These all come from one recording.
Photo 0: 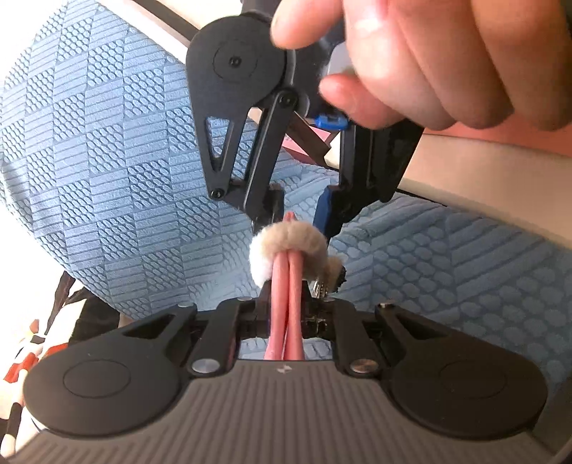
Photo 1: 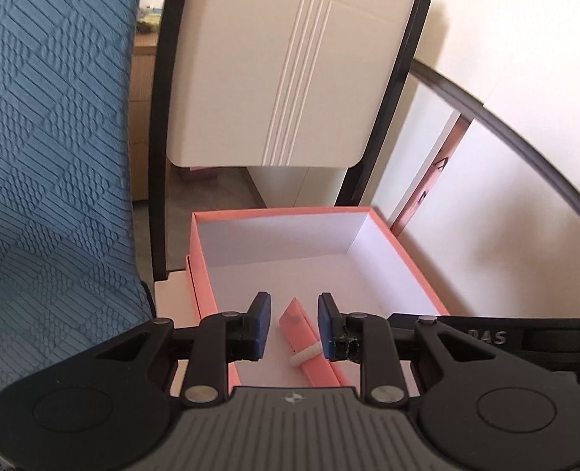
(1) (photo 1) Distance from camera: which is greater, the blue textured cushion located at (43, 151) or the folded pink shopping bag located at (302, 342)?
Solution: Of the pair the blue textured cushion located at (43, 151) and the folded pink shopping bag located at (302, 342), the one farther out is the folded pink shopping bag.
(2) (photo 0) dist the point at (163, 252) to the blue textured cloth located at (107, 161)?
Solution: The straight-line distance between the point at (163, 252) and the blue textured cloth located at (107, 161) is 13.4 cm.
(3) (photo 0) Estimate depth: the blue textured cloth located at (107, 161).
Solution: Looking through the camera, the blue textured cloth located at (107, 161) is about 27.0 cm away.
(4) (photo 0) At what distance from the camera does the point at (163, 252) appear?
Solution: The point at (163, 252) appears at a camera distance of 29.4 cm.
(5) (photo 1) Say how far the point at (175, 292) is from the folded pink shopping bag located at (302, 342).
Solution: The straight-line distance between the point at (175, 292) and the folded pink shopping bag located at (302, 342) is 20.6 cm.
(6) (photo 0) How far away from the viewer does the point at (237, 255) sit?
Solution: Relative to the camera, the point at (237, 255) sits at a depth of 32.1 cm.
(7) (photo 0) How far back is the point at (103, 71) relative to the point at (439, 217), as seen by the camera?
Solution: Relative to the point at (439, 217), the point at (103, 71) is further back by 6.9 cm.
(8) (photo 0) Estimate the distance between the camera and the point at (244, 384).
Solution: Looking through the camera, the point at (244, 384) is about 5.1 cm away.
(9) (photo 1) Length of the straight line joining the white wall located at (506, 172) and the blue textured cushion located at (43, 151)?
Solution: The white wall located at (506, 172) and the blue textured cushion located at (43, 151) are 61.5 cm apart.
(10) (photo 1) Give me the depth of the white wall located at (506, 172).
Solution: In camera coordinates, the white wall located at (506, 172) has a depth of 37.6 cm.
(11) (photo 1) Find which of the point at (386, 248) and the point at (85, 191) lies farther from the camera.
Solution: Seen from the camera, of the point at (386, 248) and the point at (85, 191) the further one is the point at (386, 248).
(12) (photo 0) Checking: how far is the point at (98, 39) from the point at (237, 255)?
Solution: The point at (98, 39) and the point at (237, 255) sit about 35.2 cm from each other.
